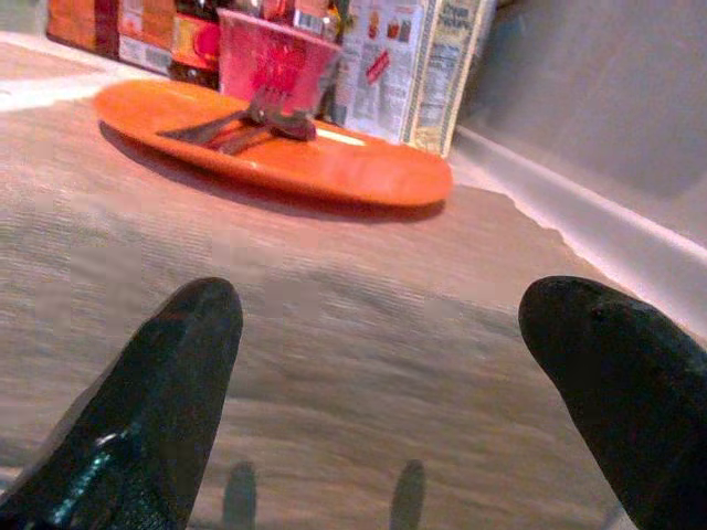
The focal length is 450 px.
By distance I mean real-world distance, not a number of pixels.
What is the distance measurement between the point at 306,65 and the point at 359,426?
34.7 cm

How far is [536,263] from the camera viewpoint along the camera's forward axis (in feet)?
0.734

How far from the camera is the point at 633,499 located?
72 millimetres

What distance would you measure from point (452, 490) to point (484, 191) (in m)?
0.233

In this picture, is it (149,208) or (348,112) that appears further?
(348,112)

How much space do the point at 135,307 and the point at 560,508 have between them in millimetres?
213

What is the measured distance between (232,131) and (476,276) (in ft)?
0.623

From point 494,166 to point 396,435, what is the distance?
0.346 meters

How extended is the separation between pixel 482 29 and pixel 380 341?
474 millimetres

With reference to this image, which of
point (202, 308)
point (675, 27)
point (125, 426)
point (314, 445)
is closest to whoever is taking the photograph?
point (125, 426)

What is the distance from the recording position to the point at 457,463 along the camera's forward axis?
0.653 ft

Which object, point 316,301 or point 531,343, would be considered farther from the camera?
point 316,301

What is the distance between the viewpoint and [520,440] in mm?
191

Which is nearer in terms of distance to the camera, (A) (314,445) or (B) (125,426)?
(B) (125,426)

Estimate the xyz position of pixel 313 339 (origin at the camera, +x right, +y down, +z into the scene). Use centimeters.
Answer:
(-1.6, 3.0, 16.4)

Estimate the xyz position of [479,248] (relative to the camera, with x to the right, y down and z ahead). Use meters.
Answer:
(0.061, -0.005, 0.219)

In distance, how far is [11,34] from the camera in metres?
0.455

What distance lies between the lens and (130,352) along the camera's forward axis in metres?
0.067

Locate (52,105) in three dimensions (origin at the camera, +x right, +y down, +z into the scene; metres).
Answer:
(-0.166, -0.084, 0.243)

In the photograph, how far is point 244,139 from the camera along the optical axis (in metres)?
0.277

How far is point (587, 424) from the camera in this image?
3.25 inches

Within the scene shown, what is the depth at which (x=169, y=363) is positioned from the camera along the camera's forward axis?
0.214 ft

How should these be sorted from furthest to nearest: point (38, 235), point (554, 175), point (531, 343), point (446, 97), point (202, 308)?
point (446, 97) → point (554, 175) → point (38, 235) → point (531, 343) → point (202, 308)
